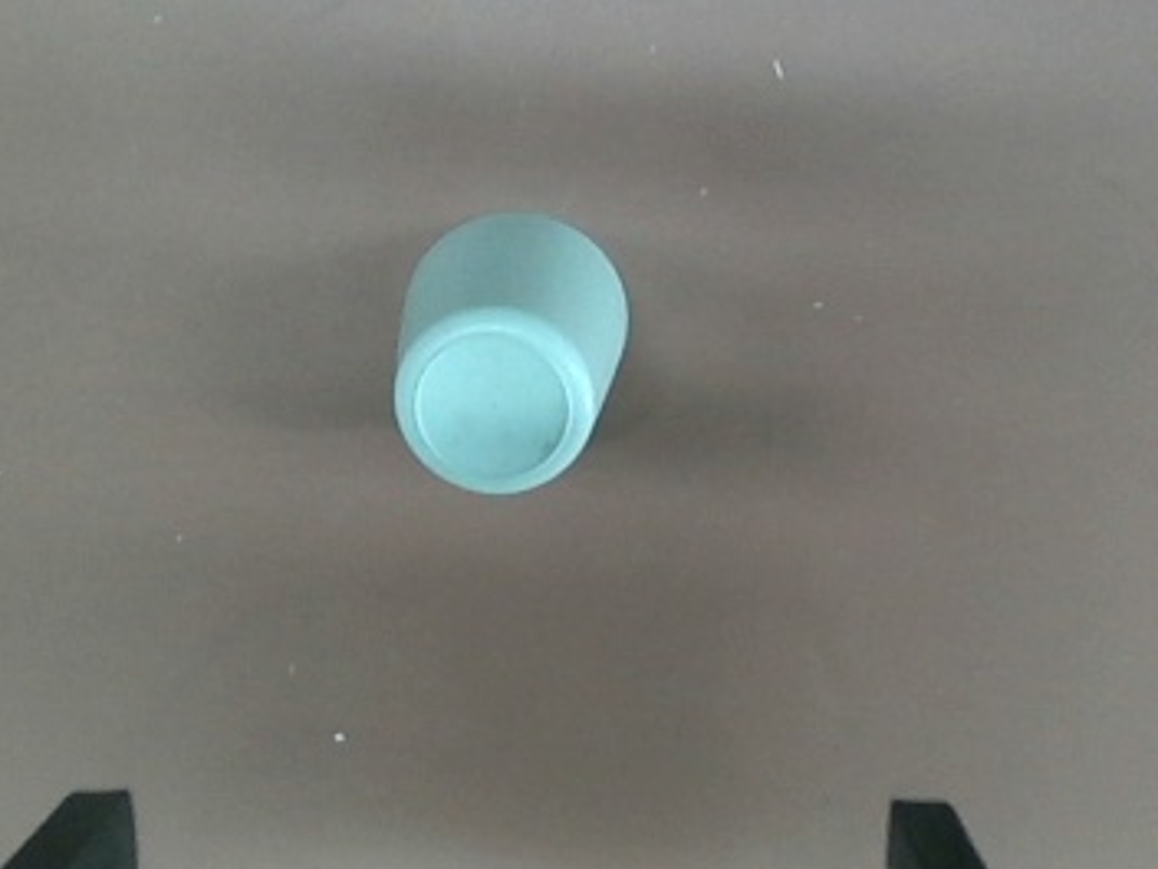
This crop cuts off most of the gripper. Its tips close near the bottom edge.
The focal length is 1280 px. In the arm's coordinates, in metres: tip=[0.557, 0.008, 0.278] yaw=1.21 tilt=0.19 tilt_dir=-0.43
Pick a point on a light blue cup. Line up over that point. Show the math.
Light blue cup: at (518, 314)
Where the gripper would land: (571, 372)
Gap right in the image ≈ -0.015 m
Gap up in the image ≈ 0.016 m
Image right, in the arm's axes = (cos(yaw), sin(yaw)) = (cos(1.21), sin(1.21)) = (0.353, 0.936)
Image up, in the arm's axes = (-sin(yaw), cos(yaw)) = (-0.936, 0.353)
Move = gap right × image right + gap up × image up = -0.015 × (0.353, 0.936) + 0.016 × (-0.936, 0.353) = (-0.020, -0.008) m
New position = tip + move = (0.557, 0.008) + (-0.020, -0.008) = (0.537, 0.000) m
Length of the move = √((-0.020)² + (-0.008)²) = 0.022 m
Lined up to begin with (within 0.02 m)? 0.022 ≥ 0.02, so no
